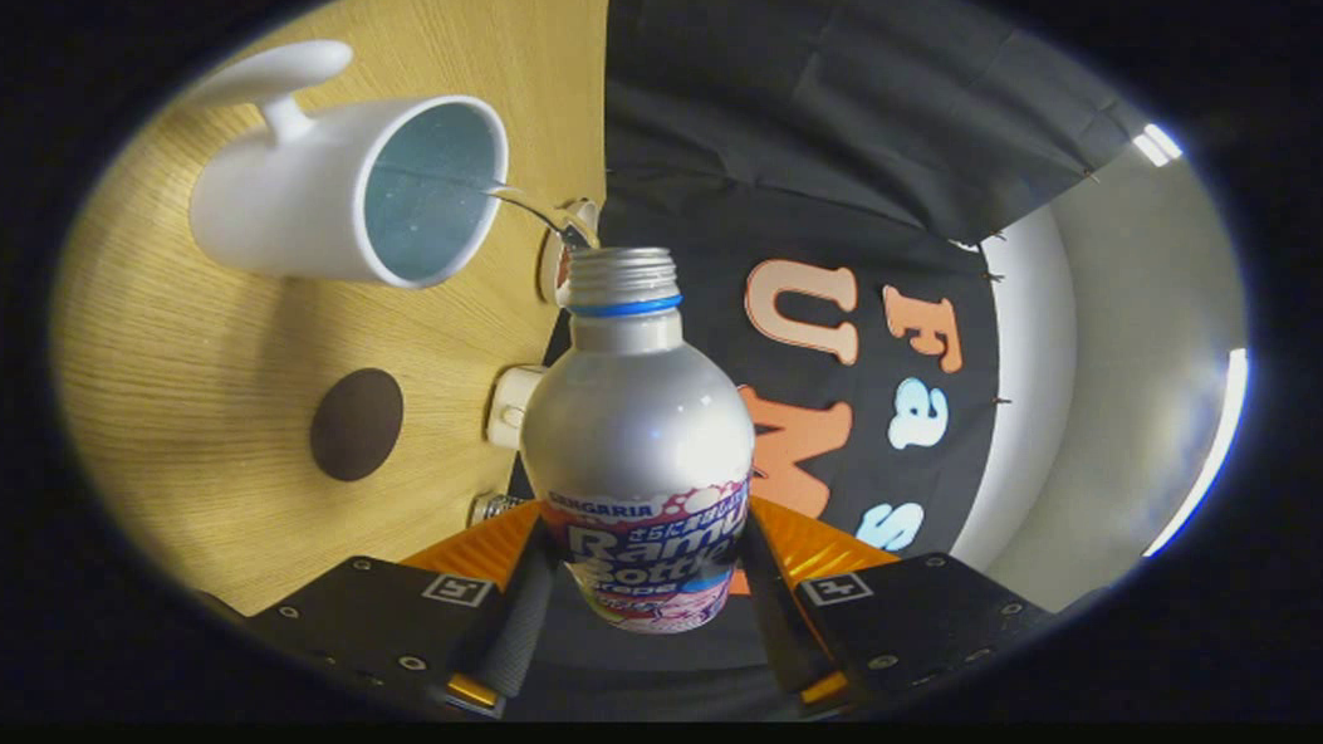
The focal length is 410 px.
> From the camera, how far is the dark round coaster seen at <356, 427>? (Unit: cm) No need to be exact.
From where the picture was taken, the dark round coaster seen at <356, 427> is about 23 cm away.
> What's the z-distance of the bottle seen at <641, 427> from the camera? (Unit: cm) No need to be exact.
The camera sees the bottle seen at <641, 427> at a depth of 9 cm.
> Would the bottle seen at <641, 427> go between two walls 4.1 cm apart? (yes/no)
no
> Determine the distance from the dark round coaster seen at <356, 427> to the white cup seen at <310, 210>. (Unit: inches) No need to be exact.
Measured in 3D, the distance from the dark round coaster seen at <356, 427> to the white cup seen at <310, 210> is 8 in.
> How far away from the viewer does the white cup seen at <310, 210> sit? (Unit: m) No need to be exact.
From the lens, the white cup seen at <310, 210> is about 0.09 m away.
